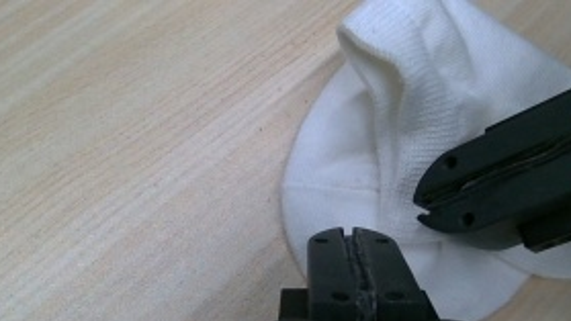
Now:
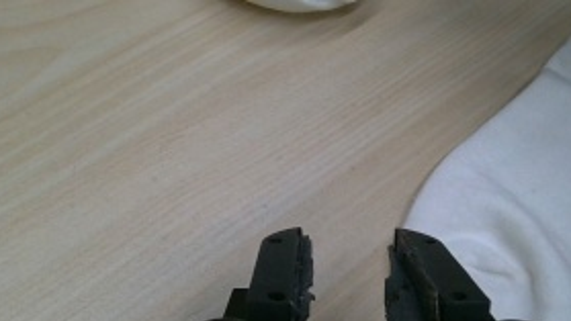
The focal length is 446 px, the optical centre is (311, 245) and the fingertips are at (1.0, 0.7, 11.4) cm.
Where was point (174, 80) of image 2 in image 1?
[46, 45]
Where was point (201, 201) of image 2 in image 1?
[79, 186]
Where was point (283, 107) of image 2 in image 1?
[177, 66]
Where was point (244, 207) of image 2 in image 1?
[130, 189]
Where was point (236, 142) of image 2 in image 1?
[121, 112]
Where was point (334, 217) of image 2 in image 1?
[239, 190]
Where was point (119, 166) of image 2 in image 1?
out of view
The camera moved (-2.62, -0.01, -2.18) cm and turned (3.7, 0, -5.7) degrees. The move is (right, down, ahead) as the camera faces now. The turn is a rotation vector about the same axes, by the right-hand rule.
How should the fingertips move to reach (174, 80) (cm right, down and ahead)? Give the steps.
Same point in image 1: (46, 45)
Lens distortion: small
With the camera's turn undone = (46, 45) rotated by (-3.7, 0, 5.7) degrees = (73, 54)
Parallax in x = 73 - 174 = -101 px
Pixels from centre = 73 - 311 = -238 px
Depth = (focal length * move right - pixels from centre * move ahead) / parallax = (446 * (-2.62) - (-238) * (-2.18)) / (-101) = (-1168.52 - 518.84) / (-101) = -1687.36 / (-101) = 16.7 cm
Right of the camera = (x - centre x) * depth / focal length = (174 - 311) * 16.7 / 446 = -5.1 cm
Down from the camera = (y - centre y) * depth / focal length = (80 - 245) * 16.7 / 446 = -6.2 cm
From the fingertips = (right, down, depth) - fingertips = (-5.1, -6.2, 16.7) - (1.0, 0.7, 11.4) = (-6.1, -6.9, 5.3) cm
Is that point where the fingertips would close? no
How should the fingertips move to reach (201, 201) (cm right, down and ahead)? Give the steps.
Same point in image 1: (79, 186)
Lens distortion: small
With the camera's turn undone = (79, 186) rotated by (-3.7, 0, 5.7) degrees = (86, 193)
Parallax in x = 86 - 201 = -115 px
Pixels from centre = 86 - 311 = -225 px
Depth = (focal length * move right - pixels from centre * move ahead) / parallax = (446 * (-2.62) - (-225) * (-2.18)) / (-115) = (-1168.52 - 490.5) / (-115) = -1659.02 / (-115) = 14.4 cm
Right of the camera = (x - centre x) * depth / focal length = (201 - 311) * 14.4 / 446 = -3.6 cm
Down from the camera = (y - centre y) * depth / focal length = (201 - 245) * 14.4 / 446 = -1.4 cm
From the fingertips = (right, down, depth) - fingertips = (-3.6, -1.4, 14.4) - (1.0, 0.7, 11.4) = (-4.6, -2.1, 3.0) cm
Is that point where the fingertips would close? no
